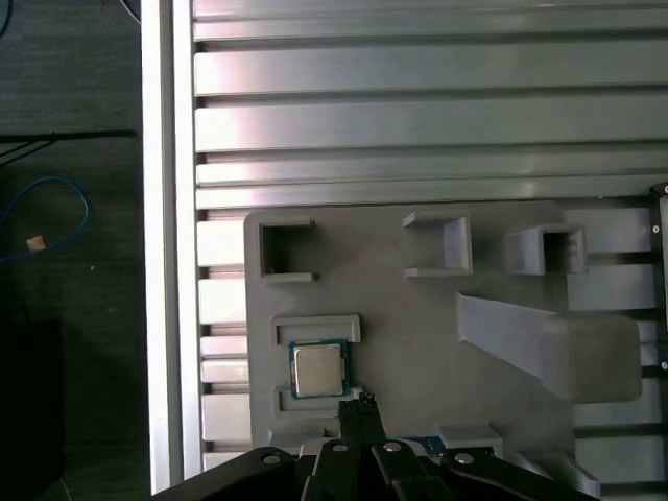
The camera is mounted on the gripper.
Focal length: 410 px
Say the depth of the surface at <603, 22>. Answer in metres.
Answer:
0.290m
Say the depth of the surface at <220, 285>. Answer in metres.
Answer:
0.284m
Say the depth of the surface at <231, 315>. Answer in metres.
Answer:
0.284m
